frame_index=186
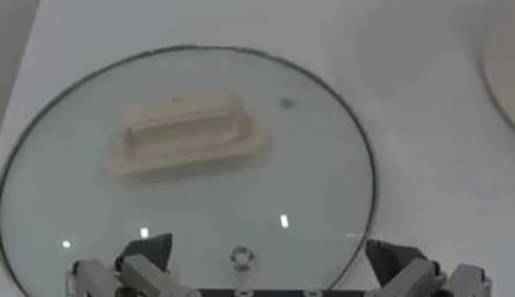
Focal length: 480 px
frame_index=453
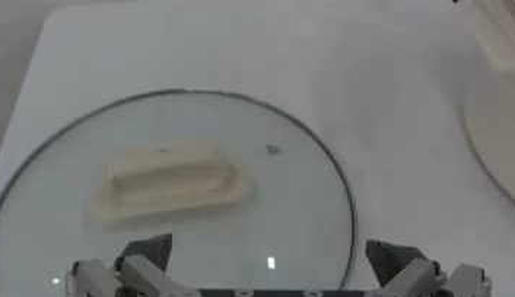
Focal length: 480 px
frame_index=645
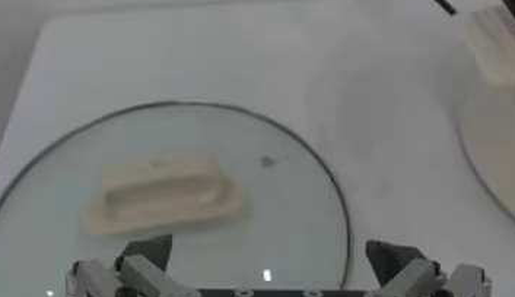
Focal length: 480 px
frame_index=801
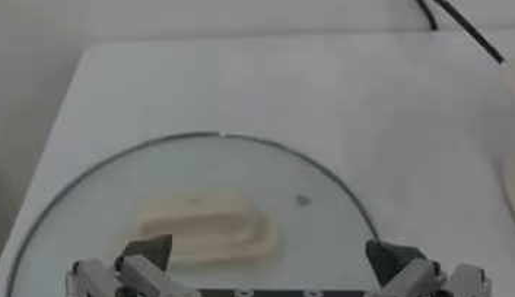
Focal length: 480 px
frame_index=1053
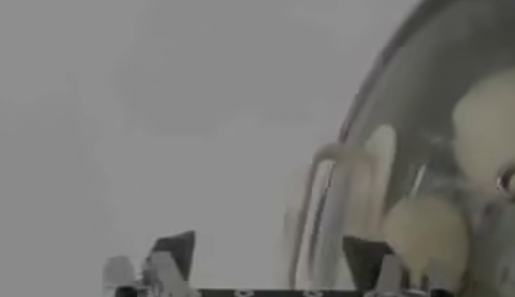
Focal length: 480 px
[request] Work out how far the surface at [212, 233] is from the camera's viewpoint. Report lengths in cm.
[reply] 53.7 centimeters.
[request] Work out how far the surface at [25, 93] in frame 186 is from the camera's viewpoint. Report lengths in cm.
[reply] 41.7 centimeters.
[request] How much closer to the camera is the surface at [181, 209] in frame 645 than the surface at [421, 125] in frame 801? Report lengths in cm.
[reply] 15.1 centimeters.
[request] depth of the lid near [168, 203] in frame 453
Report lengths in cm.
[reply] 33.8 centimeters.
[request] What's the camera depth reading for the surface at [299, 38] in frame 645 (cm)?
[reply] 55.3 centimeters.
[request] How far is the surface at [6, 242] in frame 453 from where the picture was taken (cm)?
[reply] 34.6 centimeters.
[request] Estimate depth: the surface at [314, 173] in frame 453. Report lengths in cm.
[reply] 39.7 centimeters.
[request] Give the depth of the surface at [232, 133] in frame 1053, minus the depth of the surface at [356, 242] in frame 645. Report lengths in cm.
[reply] 19.1 centimeters.
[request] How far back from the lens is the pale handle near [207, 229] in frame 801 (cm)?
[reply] 33.2 centimeters.
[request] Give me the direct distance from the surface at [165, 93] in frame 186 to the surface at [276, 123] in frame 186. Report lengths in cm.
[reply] 9.9 centimeters.
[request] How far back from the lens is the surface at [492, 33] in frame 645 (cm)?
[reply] 32.8 centimeters.
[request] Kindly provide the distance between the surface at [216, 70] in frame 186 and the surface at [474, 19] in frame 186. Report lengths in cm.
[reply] 27.1 centimeters.
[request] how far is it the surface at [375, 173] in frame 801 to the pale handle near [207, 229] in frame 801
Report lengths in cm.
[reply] 18.1 centimeters.
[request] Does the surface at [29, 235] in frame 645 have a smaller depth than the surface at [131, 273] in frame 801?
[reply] No.
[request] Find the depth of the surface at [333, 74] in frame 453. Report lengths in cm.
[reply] 49.4 centimeters.
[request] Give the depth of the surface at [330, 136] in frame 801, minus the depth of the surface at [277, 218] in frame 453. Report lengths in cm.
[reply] 10.8 centimeters.
